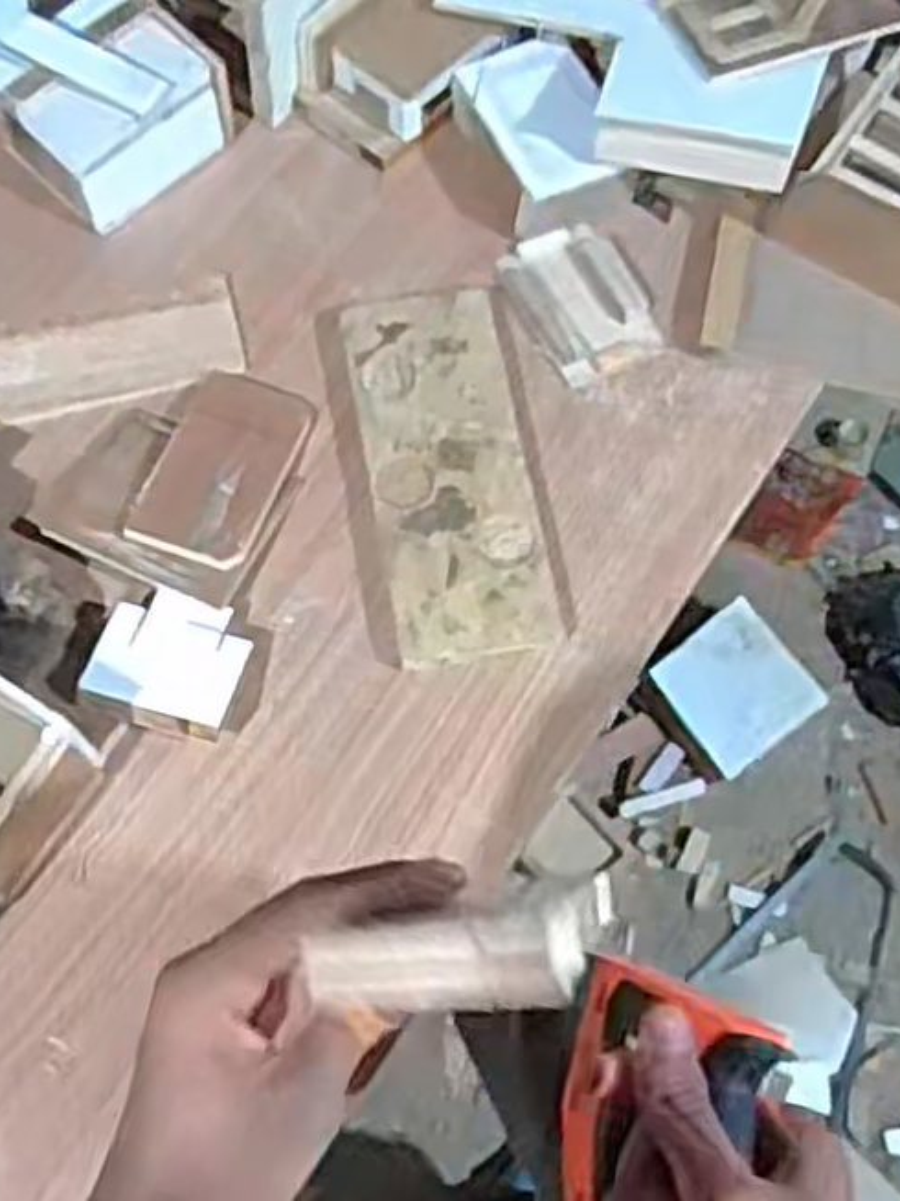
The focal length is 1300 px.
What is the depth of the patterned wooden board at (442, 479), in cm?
77.8
